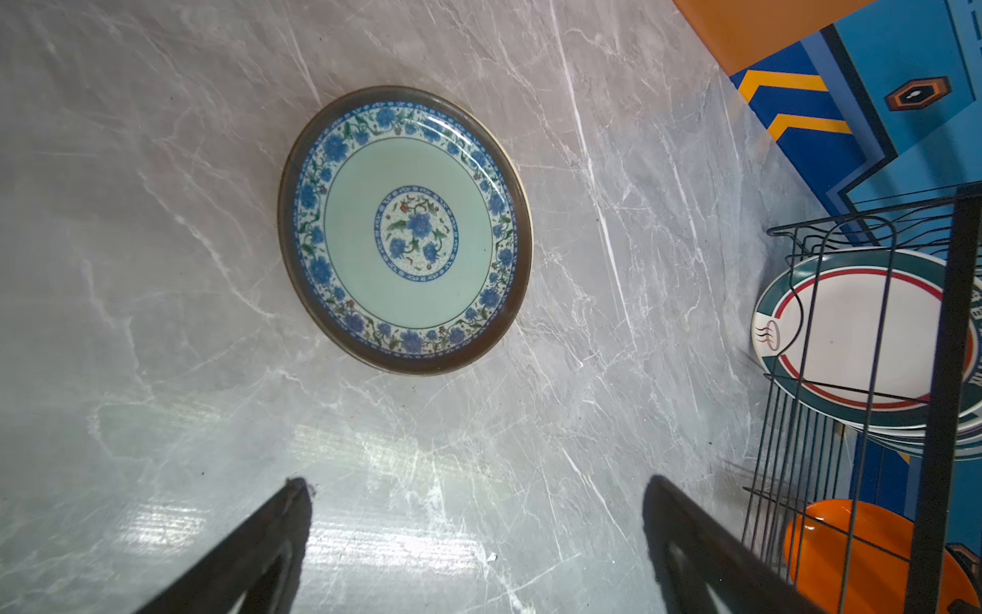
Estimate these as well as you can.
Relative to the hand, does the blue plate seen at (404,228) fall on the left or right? left
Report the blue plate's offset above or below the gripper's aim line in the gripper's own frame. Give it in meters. up: 0.032 m
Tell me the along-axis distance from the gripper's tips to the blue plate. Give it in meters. 0.140 m
